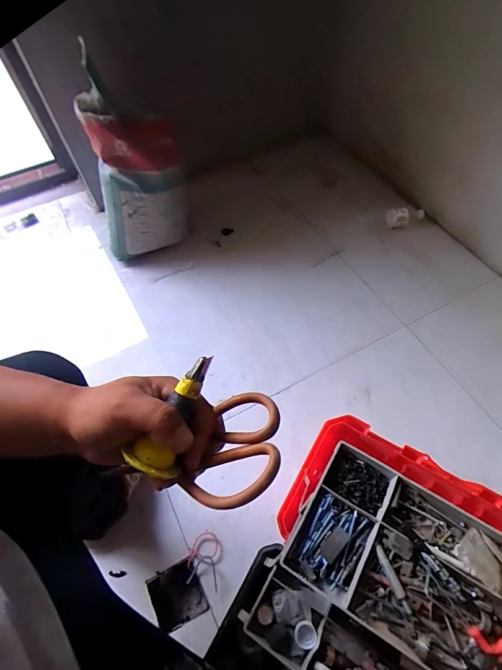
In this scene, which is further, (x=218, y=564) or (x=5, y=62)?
(x=5, y=62)

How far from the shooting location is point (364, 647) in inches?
20.50

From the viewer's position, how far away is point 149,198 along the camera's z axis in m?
0.971

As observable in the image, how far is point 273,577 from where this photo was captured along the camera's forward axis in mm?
571

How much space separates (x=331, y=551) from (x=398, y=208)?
1.078 meters

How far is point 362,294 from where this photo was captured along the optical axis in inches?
42.77

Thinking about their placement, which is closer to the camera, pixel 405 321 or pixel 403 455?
pixel 403 455

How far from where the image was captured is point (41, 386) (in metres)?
0.316

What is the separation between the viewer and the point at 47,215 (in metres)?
1.233

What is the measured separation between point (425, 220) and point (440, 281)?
0.798 ft

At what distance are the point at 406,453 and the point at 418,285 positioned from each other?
2.053 feet

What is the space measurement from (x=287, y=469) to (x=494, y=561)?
426mm

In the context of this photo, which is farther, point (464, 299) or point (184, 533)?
point (464, 299)

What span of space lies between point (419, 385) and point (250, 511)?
530 millimetres

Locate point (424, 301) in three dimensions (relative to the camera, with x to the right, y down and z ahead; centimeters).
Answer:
(53.3, -10.4, 107.8)

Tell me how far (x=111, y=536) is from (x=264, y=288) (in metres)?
0.771

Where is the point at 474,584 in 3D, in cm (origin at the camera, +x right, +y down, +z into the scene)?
(30.8, 34.3, 48.3)

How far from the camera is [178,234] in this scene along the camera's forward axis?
1129 millimetres

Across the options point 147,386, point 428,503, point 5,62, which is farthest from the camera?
point 5,62

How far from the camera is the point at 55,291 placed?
1.343 metres

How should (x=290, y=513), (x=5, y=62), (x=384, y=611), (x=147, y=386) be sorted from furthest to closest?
(x=5, y=62)
(x=290, y=513)
(x=384, y=611)
(x=147, y=386)

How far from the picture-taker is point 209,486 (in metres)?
0.833

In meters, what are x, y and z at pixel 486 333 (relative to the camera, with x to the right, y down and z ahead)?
(0.676, -0.004, 1.006)
